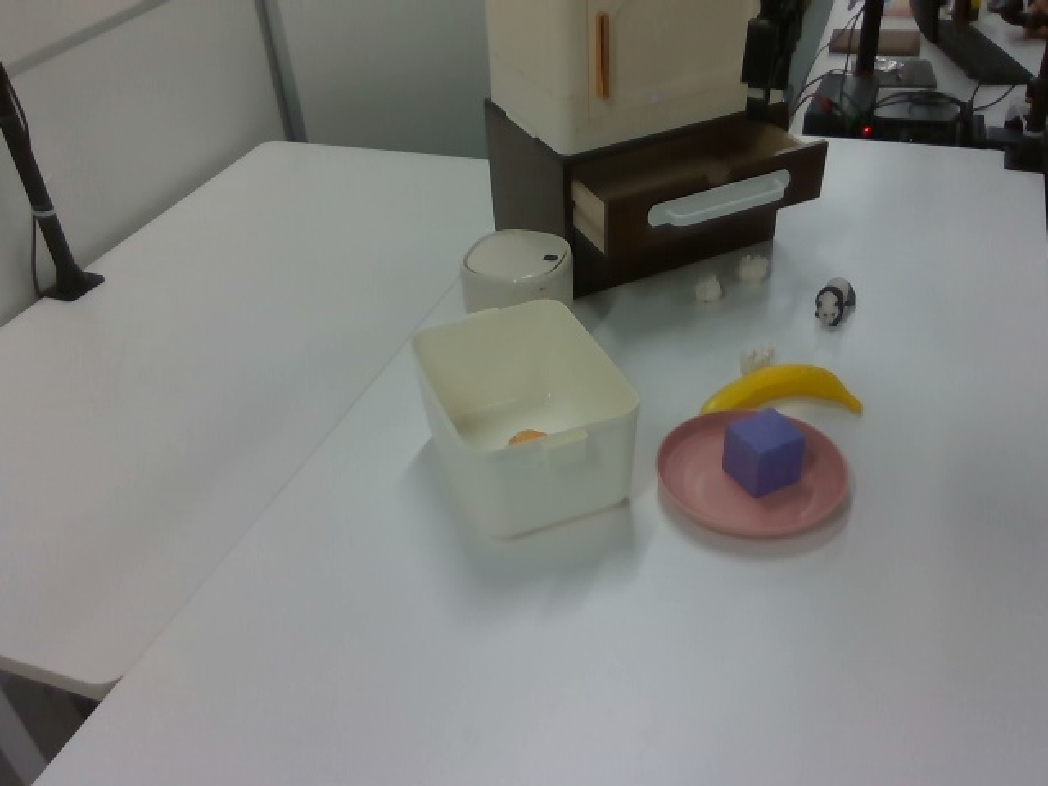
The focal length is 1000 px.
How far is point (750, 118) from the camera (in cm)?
101.6
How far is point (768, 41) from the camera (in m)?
0.945
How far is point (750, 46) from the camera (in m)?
0.954
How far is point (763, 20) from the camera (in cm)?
95.7
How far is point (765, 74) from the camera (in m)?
0.960
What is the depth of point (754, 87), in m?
0.988
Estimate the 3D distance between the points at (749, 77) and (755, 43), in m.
0.032
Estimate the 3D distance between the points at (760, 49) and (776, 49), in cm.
5.0
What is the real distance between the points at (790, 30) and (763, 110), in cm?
7.8
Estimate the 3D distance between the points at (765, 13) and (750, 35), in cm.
3.3
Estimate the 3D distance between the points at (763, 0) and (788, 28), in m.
0.040
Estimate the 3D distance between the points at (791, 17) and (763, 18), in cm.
5.2
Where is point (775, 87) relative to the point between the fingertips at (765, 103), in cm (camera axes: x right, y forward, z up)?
1.8, 3.0, 2.7
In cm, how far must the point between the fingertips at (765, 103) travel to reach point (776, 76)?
4.6
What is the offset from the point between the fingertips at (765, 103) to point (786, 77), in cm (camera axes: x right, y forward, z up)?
2.7, 1.9, 3.4
